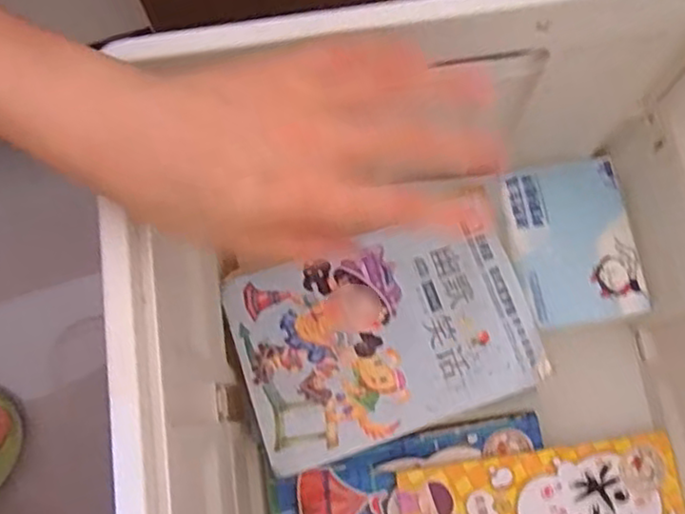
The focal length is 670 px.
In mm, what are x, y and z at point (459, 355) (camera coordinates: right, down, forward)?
(82, 69, 470)

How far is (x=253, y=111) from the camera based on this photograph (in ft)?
0.91

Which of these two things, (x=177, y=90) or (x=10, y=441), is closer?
(x=177, y=90)

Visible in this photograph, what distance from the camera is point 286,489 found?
0.52m

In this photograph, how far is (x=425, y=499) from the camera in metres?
0.50

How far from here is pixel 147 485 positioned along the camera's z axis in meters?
0.30

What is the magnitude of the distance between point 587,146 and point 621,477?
25.2cm

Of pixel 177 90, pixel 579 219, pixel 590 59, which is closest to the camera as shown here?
pixel 177 90

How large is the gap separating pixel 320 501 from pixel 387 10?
0.36 meters

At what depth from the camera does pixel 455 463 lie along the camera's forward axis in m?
0.51

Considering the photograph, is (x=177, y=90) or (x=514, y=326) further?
(x=514, y=326)

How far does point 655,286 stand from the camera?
1.641 ft

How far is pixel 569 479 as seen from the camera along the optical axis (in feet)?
1.65

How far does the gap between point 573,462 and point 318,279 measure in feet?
0.78

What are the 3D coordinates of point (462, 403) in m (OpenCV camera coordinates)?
(0.083, 0.101, 0.462)

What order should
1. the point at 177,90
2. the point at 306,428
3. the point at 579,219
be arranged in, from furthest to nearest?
the point at 579,219 → the point at 306,428 → the point at 177,90

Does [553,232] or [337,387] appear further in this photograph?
[553,232]

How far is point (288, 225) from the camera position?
289 millimetres

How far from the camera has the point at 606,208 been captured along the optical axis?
51.8 cm

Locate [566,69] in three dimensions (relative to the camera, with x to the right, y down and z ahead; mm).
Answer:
(131, -110, 389)

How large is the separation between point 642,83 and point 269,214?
0.896ft

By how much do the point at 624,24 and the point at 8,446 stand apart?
53.4 centimetres
